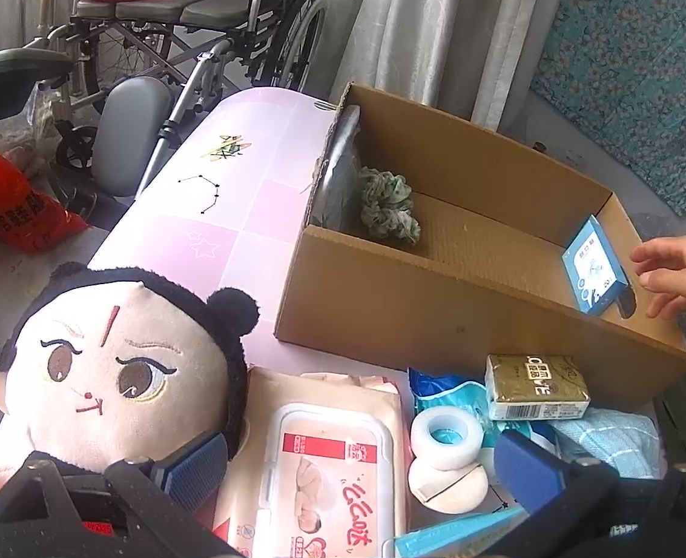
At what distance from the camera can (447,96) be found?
3.234ft

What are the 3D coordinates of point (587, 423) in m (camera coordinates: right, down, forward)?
(0.187, 0.107, 0.297)

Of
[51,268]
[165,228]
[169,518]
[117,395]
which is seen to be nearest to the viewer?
[169,518]

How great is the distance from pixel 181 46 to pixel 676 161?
1.949 meters

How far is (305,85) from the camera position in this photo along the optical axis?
131.6 cm

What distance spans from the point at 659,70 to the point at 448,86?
1.089 m

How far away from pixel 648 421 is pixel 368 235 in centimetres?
34.8

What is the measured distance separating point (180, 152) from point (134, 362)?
1.360 ft

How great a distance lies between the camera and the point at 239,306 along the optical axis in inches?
11.36

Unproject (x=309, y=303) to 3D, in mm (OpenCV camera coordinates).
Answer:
(-24, 18, 331)

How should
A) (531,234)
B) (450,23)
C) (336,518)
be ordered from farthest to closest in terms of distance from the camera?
(450,23)
(531,234)
(336,518)

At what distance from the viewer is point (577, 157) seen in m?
1.648

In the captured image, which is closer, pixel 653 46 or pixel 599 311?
pixel 599 311

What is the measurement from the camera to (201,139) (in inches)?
22.12

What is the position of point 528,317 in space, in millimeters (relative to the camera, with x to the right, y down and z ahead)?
(138, 26, 315)

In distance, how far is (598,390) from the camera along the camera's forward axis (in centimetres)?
37.1

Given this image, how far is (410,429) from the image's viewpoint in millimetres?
316

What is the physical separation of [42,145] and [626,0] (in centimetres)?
196.6

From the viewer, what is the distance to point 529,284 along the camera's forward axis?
51.6 centimetres

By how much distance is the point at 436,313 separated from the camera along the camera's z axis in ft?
1.062

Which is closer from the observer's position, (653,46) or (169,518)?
(169,518)

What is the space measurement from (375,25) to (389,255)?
0.861 m
